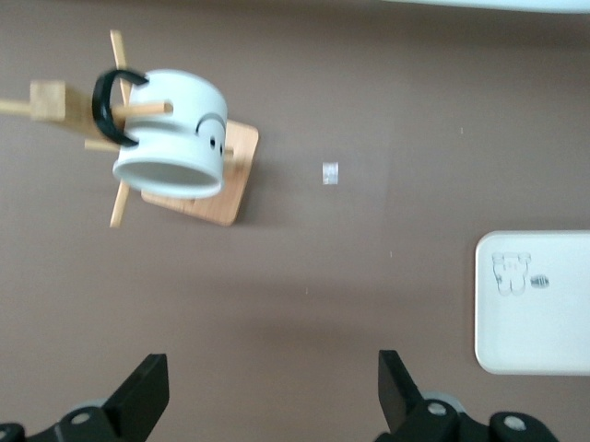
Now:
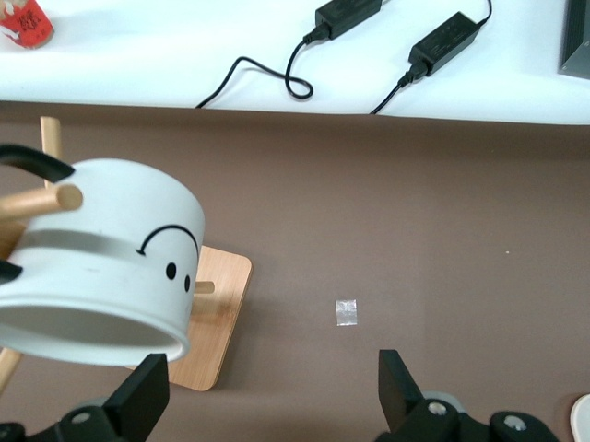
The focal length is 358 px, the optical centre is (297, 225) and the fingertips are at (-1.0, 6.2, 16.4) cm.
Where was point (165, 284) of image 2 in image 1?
[210, 151]
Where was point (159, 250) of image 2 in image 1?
[205, 130]
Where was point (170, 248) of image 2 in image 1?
[210, 129]
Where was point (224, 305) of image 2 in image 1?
[239, 165]
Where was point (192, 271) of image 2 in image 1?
[222, 143]
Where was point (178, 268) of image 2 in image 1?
[215, 142]
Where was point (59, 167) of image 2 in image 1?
[141, 78]
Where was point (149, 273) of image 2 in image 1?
[202, 144]
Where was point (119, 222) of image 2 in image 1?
[182, 113]
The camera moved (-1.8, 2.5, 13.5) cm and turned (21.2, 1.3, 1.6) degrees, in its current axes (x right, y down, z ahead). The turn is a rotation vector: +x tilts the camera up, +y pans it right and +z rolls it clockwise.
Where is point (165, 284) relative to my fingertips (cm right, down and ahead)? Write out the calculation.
Match in image 1: (210, 151)
Lens distortion: small
Without the rotation = (210, 151) rotated by (-21.2, -1.3, -1.6) degrees = (202, 288)
Parallax in x = 202 − 165 = 37 px
Pixels from centre = 202 − 297 = -95 px
Depth = (focal length × move right − pixels from centre × move ahead) ÷ parallax = (358 × (-1.8) − (-95) × 13.5) ÷ 37 = (-644.4 − (-1282.5)) ÷ 37 = 638.1 ÷ 37 = 17.2 cm
Right of the camera = (x − centre x) × depth ÷ focal length = (165 − 297) × 17.2 ÷ 358 = -6.3 cm
Down from the camera = (y − centre y) × depth ÷ focal length = (284 − 225) × 17.2 ÷ 358 = 2.8 cm
Offset = (right, down, depth) − fingertips = (-6.3, 2.8, 17.2) − (-1.0, 6.2, 16.4) = (-5.3, -3.4, 0.8) cm
Between the fingers? no
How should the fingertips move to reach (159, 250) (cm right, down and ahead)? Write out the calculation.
Match in image 1: (205, 130)
Lens distortion: small
Without the rotation = (205, 130) rotated by (-21.2, -1.3, -1.6) degrees = (198, 267)
Parallax in x = 198 − 159 = 39 px
Pixels from centre = 198 − 297 = -99 px
Depth = (focal length × move right − pixels from centre × move ahead) ÷ parallax = (358 × (-1.8) − (-99) × 13.5) ÷ 39 = (-644.4 − (-1336.5)) ÷ 39 = 692.1 ÷ 39 = 17.7 cm
Right of the camera = (x − centre x) × depth ÷ focal length = (159 − 297) × 17.7 ÷ 358 = -6.8 cm
Down from the camera = (y − centre y) × depth ÷ focal length = (250 − 225) × 17.7 ÷ 358 = 1.2 cm
Offset = (right, down, depth) − fingertips = (-6.8, 1.2, 17.7) − (-1.0, 6.2, 16.4) = (-5.8, -5.0, 1.3) cm
Between the fingers? no
